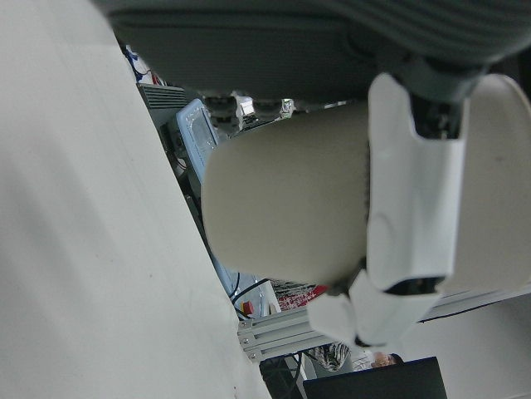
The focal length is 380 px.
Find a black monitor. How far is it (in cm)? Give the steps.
Position in the image: (411, 380)
Opposite edges: (324, 378), (441, 378)
Apparent size = 441 - 324 = 117 px
Real size: about 26.0 cm
Distance from the camera = focal length * real size / apparent size = 380 * 26.0 / 117 = 84.4 cm
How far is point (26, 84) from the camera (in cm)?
30.9
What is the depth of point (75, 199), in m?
0.326
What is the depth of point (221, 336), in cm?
55.2
